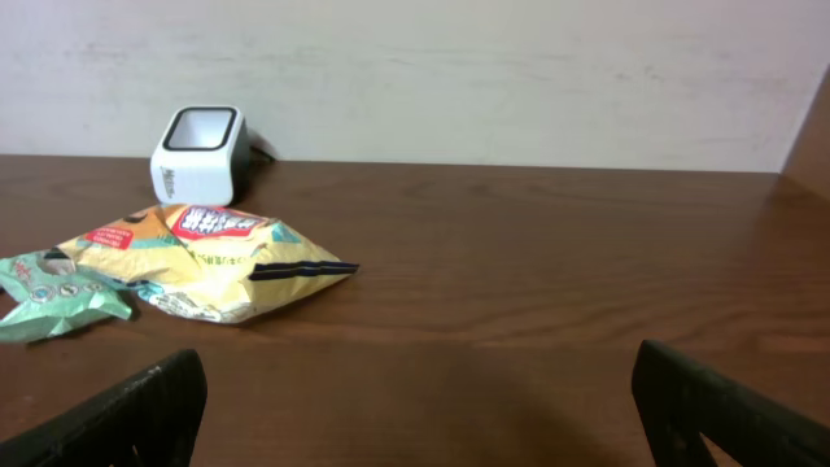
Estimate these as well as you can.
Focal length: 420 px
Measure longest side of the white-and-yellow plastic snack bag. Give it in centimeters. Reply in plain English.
Approximately 22.3 centimeters.

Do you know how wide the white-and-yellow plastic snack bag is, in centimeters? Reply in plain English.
That'd be about 9.4 centimeters.

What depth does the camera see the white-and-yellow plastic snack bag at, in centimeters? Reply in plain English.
It's about 32.6 centimeters away.

